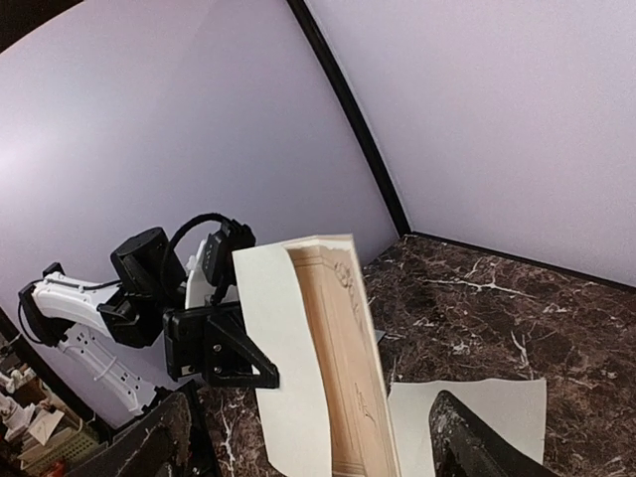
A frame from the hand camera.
Question: Tell me how far into the scene pixel (523, 297) sits, measured from the camera. Measure in centimetres. No need to be exact.
Answer: 53

Question: Who's closer to the camera, pixel (75, 226) or pixel (441, 173)?
Answer: pixel (75, 226)

Question: Say the depth of pixel (352, 152). Measure in centimetres. No need to be exact.
Answer: 88

Question: Which has the larger distance to the camera, pixel (13, 192) or pixel (194, 326)?
Answer: pixel (13, 192)

Question: how far away is pixel (168, 316) from the camera in this shot
Measure in centimetres. No need to be exact.
Answer: 26

Question: Straight-line distance, pixel (194, 326) to pixel (523, 297) in centimetres? No need to be exact.
Answer: 55

Question: Determine the distance from pixel (13, 192) to pixel (441, 173). Measure in centimetres. No need to be exact.
Answer: 96

